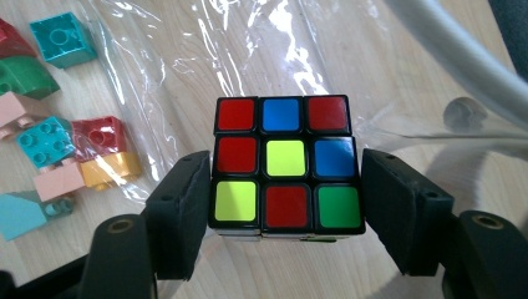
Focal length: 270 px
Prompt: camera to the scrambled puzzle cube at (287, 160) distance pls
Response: 0.101 m

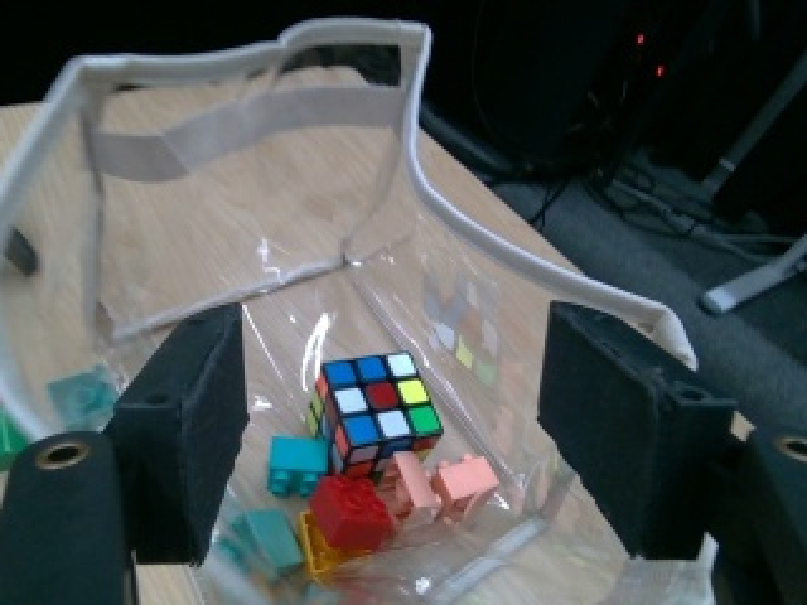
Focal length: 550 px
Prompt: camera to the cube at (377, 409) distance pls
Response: 0.300 m

